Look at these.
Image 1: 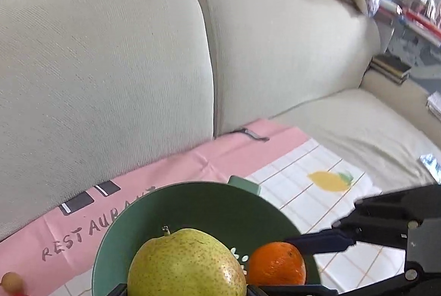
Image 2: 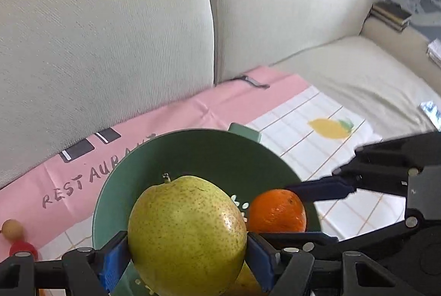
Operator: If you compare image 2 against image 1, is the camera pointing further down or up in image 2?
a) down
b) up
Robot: a
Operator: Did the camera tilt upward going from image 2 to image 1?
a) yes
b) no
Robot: a
